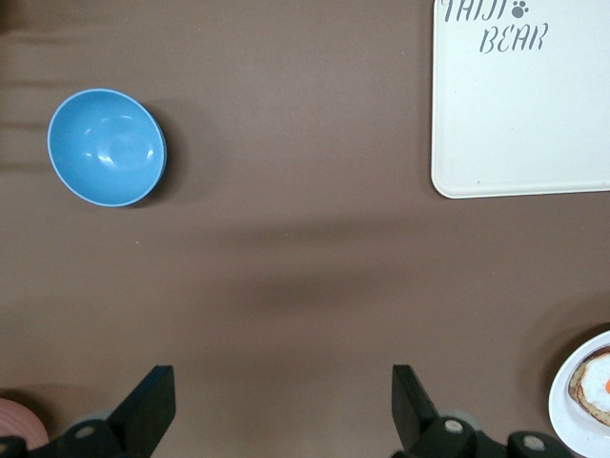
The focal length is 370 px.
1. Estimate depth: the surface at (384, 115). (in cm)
roughly 47 centimetres
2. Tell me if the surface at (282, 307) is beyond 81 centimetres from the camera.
no
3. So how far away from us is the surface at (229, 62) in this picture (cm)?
roughly 46 centimetres
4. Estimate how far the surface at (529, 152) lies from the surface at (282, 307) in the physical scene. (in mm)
roughly 395 millimetres
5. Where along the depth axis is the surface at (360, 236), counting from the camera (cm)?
roughly 51 centimetres
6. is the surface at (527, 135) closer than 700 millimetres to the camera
yes
